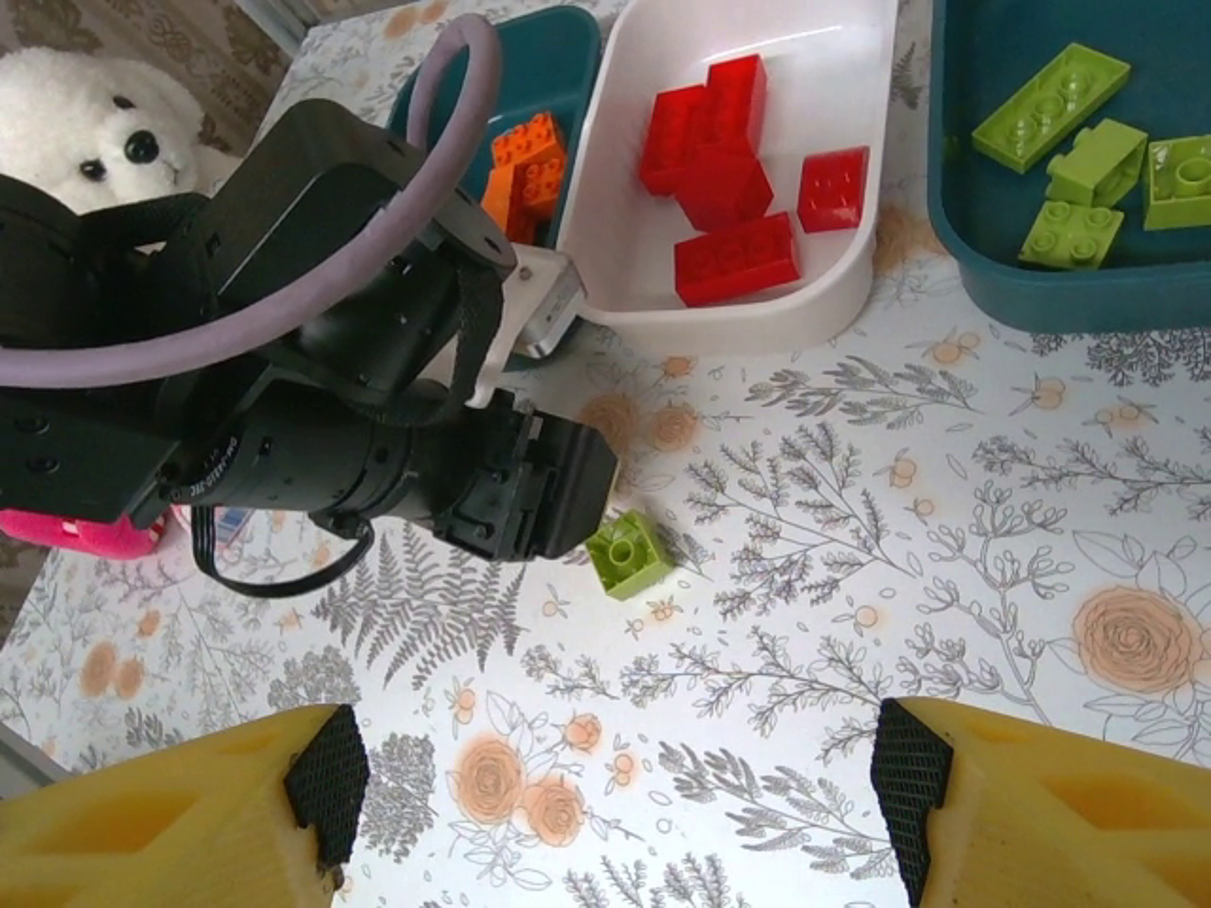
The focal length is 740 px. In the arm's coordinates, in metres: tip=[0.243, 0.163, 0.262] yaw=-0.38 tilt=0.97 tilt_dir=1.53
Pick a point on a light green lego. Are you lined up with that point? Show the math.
Light green lego: at (1083, 76)
Going straight down, the gripper lands at: (891, 778)
Error right in the picture: about 0.144 m
Error up in the picture: about 0.299 m
Picture right, in the arm's axes = (cos(yaw), sin(yaw)) = (cos(-0.38), sin(-0.38)) = (0.929, -0.371)
Picture up, in the arm's axes = (-sin(yaw), cos(yaw)) = (0.371, 0.929)
Move = error right * picture right + error up * picture up = 0.144 * (0.929, -0.371) + 0.299 * (0.371, 0.929) = (0.245, 0.224) m
Target = tip + move = (0.243, 0.163) + (0.245, 0.224) = (0.488, 0.387) m
Length of the move = sqrt(0.245^2 + 0.224^2) = 0.332 m
Lined up (within 0.02 m)? 0.332 >= 0.02, so no
